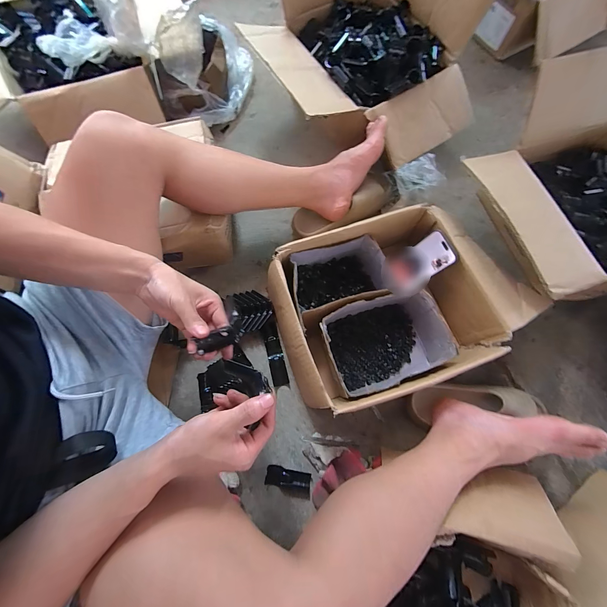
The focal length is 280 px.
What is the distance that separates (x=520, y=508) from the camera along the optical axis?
16.51 inches

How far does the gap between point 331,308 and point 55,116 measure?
76.2 cm

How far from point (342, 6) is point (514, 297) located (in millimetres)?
766

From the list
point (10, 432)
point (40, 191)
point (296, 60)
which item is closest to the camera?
point (10, 432)

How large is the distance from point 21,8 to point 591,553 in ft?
5.32

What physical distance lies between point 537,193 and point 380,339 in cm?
39.3

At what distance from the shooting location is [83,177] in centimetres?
41.4

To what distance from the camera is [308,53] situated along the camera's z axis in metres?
0.63

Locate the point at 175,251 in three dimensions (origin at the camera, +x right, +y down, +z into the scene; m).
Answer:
(-0.247, -0.101, 0.531)

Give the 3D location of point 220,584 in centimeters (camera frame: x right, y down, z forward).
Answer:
(-8.3, 28.2, 27.7)

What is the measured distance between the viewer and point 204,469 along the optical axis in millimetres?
295

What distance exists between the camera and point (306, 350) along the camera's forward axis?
1.460 ft

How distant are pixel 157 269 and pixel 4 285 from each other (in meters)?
0.26

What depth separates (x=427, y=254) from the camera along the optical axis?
0.53m

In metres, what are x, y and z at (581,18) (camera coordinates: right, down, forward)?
(0.759, -0.779, 0.754)

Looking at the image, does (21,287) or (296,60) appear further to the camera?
(296,60)

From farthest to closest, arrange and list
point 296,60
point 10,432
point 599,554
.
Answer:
1. point 296,60
2. point 599,554
3. point 10,432

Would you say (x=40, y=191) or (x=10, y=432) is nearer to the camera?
(x=10, y=432)

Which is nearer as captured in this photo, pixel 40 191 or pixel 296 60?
pixel 40 191

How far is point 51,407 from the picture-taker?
13.36 inches

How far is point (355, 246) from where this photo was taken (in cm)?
55.7

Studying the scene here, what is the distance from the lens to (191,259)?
57.9 cm

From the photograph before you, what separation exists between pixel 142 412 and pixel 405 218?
1.840 feet
